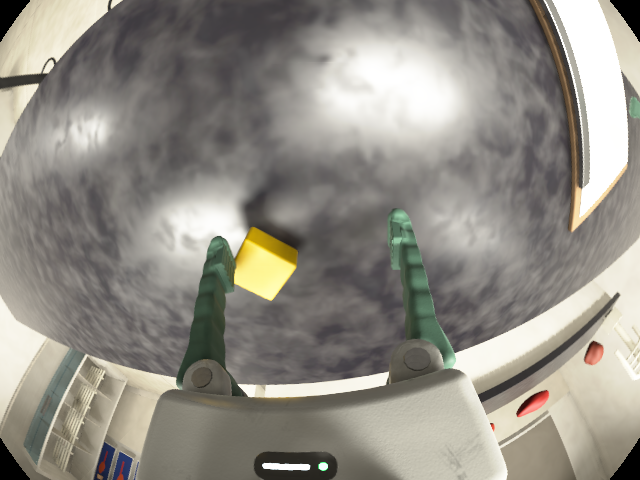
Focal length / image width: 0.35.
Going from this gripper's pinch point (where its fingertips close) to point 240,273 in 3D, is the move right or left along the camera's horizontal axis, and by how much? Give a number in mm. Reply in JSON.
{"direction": "left", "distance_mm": 61}

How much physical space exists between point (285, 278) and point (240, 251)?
0.046 m

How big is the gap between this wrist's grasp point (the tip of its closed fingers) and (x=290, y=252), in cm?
3.1

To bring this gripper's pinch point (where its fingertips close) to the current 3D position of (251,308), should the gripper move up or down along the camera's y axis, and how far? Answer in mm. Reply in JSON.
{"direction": "down", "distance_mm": 81}

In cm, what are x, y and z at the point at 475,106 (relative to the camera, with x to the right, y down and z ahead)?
(14.4, -12.3, 14.9)

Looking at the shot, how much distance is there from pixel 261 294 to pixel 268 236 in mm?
55

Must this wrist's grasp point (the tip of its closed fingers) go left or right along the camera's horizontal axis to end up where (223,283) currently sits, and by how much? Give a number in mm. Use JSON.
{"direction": "left", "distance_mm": 56}

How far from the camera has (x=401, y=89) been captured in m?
0.146

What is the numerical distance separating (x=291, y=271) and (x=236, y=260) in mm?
48

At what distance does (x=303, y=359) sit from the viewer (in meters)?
0.306

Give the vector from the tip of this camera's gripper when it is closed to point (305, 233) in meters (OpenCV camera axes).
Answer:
(-0.004, -0.005, 0.029)

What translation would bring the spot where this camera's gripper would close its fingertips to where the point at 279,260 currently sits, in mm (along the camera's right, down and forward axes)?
(-24, 17, 9)

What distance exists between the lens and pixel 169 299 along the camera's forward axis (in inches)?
9.54

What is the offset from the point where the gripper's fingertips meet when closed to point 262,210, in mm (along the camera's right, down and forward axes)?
(-41, -25, 16)

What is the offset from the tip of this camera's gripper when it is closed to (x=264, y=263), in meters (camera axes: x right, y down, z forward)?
(-0.037, 0.020, 0.010)

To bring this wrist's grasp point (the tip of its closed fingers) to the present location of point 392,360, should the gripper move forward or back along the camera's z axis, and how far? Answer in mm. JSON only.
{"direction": "back", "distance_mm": 112}

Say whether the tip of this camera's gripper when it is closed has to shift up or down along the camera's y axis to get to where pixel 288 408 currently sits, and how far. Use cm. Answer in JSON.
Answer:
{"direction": "down", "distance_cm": 4.4}

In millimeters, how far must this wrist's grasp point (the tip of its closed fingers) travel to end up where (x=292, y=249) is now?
35

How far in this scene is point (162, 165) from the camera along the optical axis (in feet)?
0.542

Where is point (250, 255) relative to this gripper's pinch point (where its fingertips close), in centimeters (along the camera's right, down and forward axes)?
(-4.8, 1.3, 0.5)
